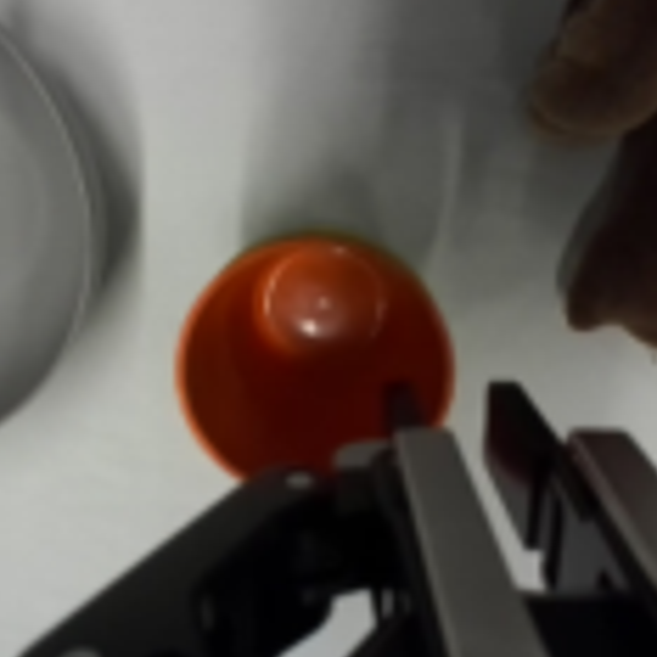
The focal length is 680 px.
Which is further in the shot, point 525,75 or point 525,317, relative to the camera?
point 525,317

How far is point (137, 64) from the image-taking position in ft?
0.882

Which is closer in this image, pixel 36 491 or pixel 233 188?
pixel 233 188

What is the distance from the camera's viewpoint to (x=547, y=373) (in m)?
0.298

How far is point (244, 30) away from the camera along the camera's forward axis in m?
0.264

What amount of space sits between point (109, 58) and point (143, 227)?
67mm

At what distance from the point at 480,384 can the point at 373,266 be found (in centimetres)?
7.6

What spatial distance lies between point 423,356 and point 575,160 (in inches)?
4.19

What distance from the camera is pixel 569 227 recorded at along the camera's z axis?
0.920 ft

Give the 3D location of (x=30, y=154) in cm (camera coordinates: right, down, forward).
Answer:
(-12.2, -7.2, 27.8)

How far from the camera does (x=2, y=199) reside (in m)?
0.284

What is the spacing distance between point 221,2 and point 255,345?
5.26 inches

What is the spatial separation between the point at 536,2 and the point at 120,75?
0.163 meters

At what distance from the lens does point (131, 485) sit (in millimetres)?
321

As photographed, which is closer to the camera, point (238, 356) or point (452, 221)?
point (238, 356)

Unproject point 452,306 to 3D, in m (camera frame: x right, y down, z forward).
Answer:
(0.053, -0.010, 0.292)

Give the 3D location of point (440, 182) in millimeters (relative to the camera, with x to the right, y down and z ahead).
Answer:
(46, -60, 277)

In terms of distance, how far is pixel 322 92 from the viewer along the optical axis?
0.269m

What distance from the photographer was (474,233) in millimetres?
283

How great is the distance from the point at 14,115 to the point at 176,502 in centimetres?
18.5

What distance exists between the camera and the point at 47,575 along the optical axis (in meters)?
0.337

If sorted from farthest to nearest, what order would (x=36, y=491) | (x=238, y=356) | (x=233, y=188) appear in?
(x=36, y=491) > (x=233, y=188) > (x=238, y=356)

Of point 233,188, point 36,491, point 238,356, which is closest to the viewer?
point 238,356
